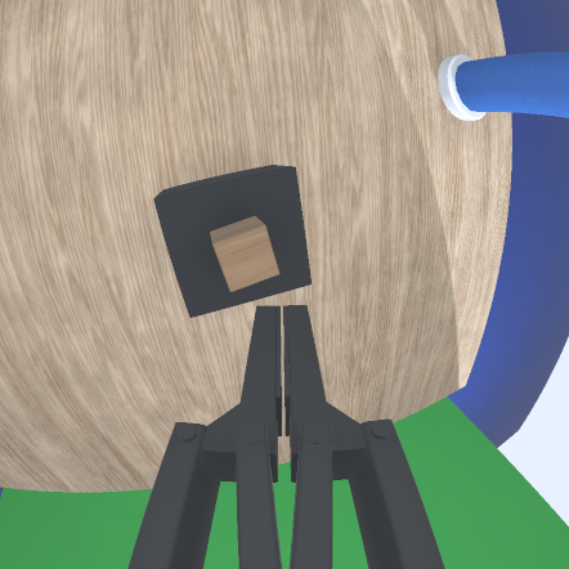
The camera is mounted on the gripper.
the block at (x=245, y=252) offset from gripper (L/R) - Left by 0.9 in
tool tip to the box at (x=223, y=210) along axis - 4.6 in
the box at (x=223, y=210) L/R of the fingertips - Left
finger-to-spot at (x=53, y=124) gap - 10.8 in
